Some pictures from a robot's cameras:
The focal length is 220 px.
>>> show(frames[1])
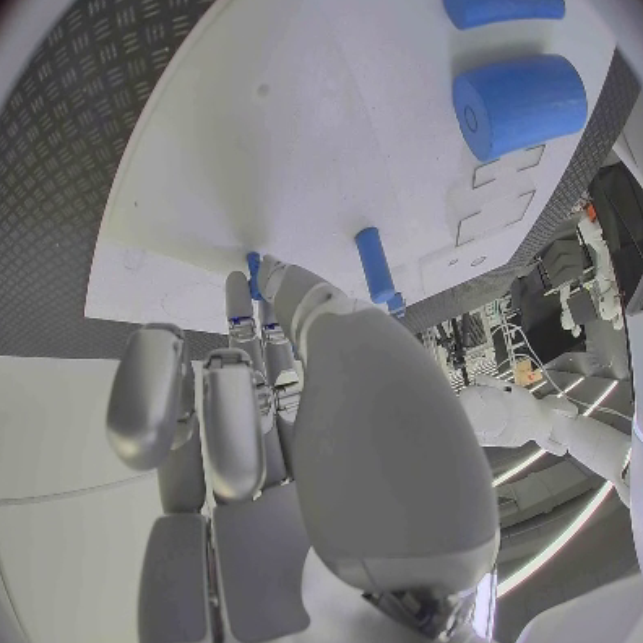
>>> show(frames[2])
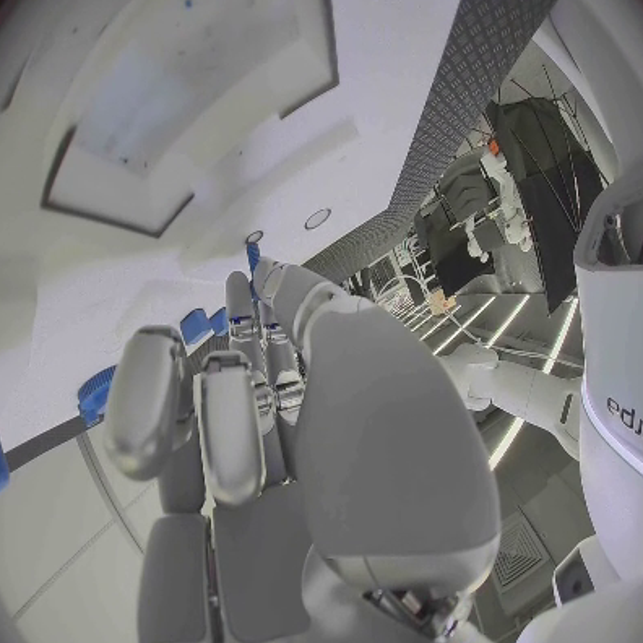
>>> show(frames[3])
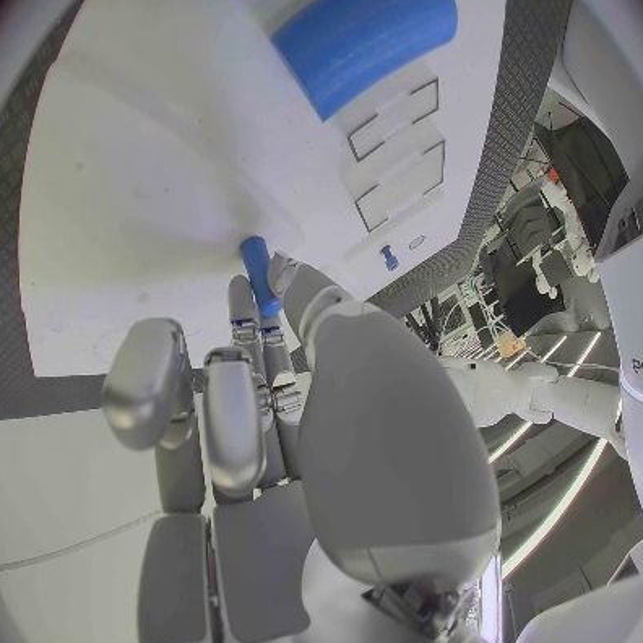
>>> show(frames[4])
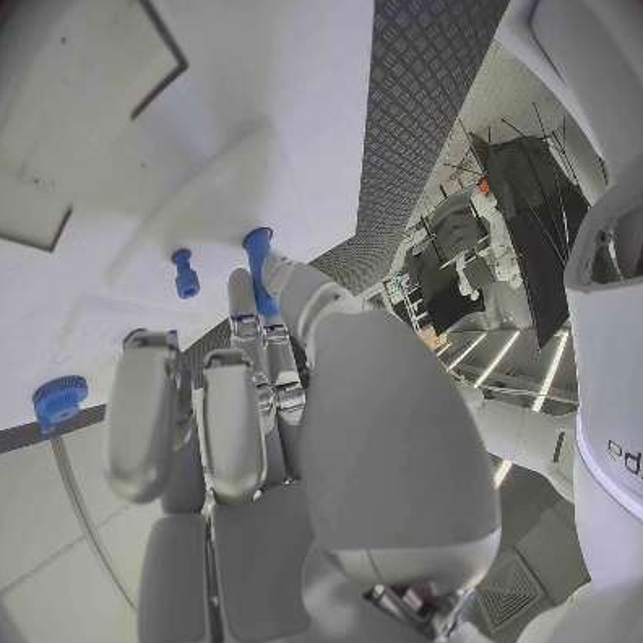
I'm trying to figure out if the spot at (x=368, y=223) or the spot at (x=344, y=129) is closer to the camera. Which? The spot at (x=344, y=129).
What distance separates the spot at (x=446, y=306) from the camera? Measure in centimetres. 262.1 centimetres.
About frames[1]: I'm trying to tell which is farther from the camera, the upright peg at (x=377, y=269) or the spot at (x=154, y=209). The upright peg at (x=377, y=269).
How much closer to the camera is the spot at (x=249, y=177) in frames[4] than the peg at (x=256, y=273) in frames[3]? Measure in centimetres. 2.8 centimetres.
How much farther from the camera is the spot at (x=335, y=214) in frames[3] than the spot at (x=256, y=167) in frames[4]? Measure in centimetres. 6.1 centimetres.
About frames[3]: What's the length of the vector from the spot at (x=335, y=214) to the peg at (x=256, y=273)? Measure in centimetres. 7.0 centimetres.
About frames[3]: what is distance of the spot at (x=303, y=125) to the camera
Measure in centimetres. 9.0 centimetres.
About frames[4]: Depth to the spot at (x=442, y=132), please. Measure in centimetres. 13.5 centimetres.
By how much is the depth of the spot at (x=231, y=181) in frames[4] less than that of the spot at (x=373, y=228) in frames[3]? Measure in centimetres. 6.8 centimetres.
